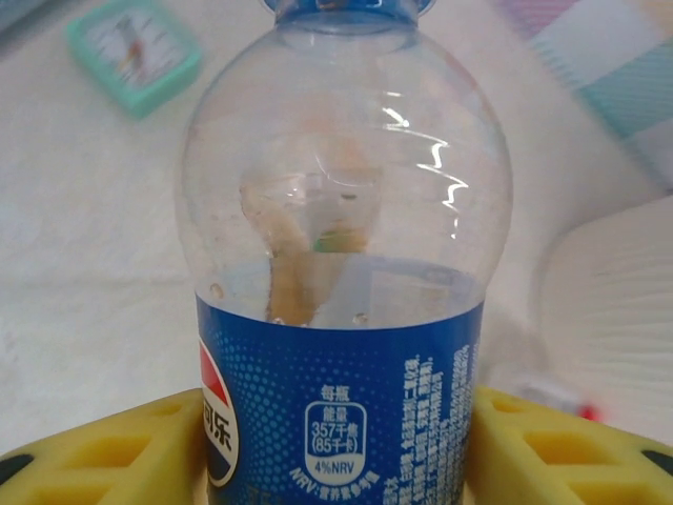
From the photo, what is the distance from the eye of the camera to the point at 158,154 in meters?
0.29

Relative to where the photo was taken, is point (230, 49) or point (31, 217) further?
point (230, 49)

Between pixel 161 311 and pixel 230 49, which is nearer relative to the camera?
pixel 161 311

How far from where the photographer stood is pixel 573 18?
442mm

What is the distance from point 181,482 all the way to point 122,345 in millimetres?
224

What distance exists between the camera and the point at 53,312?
249 millimetres

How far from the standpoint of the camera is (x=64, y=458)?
2.41 inches

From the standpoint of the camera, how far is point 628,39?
43.0 cm

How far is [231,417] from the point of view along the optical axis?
65mm

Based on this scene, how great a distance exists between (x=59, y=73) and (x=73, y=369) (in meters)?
0.19

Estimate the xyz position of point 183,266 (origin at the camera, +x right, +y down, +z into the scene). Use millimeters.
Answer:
(-101, 9, 282)

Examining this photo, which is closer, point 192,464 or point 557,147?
point 192,464

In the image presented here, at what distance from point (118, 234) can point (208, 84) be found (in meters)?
0.13

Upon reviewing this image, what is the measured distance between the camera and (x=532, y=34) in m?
0.47

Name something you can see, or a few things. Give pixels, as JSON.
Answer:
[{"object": "clear plastic bottle", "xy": [343, 317]}]

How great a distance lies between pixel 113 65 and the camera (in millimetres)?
264

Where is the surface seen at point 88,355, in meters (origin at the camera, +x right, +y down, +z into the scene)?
(-0.149, 0.062, 0.253)

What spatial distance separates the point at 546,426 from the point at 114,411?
10.17 inches
